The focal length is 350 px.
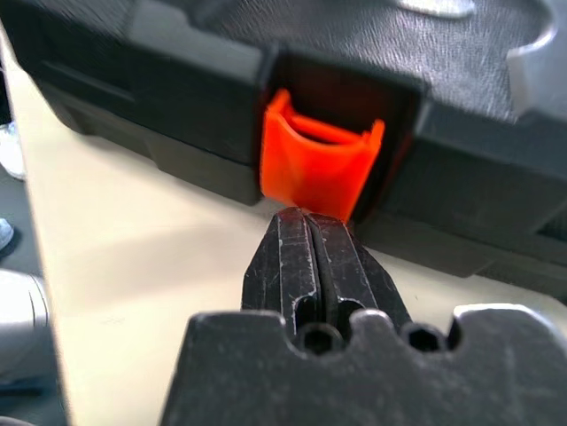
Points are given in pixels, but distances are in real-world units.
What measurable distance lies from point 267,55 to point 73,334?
3.65 inches

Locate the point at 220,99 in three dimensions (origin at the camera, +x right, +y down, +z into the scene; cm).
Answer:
(-1.5, -2.8, 8.8)

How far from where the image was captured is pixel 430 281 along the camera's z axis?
10.9cm

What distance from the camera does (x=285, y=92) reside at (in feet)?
0.288

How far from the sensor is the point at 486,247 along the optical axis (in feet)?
0.312

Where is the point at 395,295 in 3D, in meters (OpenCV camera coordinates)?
(0.022, 0.016, 0.064)

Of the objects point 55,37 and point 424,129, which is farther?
point 55,37

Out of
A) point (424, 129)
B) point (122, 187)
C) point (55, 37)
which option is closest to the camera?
point (424, 129)

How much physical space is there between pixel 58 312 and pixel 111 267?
19 mm

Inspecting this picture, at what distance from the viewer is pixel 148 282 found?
0.110m

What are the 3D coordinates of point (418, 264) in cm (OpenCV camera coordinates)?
(4.5, 1.7, 11.3)

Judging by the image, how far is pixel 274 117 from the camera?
84mm

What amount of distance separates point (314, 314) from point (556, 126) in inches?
2.63

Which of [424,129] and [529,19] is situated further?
[529,19]

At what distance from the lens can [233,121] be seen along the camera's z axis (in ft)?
0.298

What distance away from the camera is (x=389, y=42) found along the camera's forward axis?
0.089m

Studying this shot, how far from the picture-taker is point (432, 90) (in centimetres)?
7.8

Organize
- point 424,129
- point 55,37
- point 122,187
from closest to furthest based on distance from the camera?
point 424,129 < point 55,37 < point 122,187

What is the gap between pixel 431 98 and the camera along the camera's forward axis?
0.077 m

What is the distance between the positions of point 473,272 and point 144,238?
10.8 cm

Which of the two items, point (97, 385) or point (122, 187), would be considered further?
point (122, 187)

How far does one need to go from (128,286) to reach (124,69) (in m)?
0.064

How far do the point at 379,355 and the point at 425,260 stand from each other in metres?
0.072
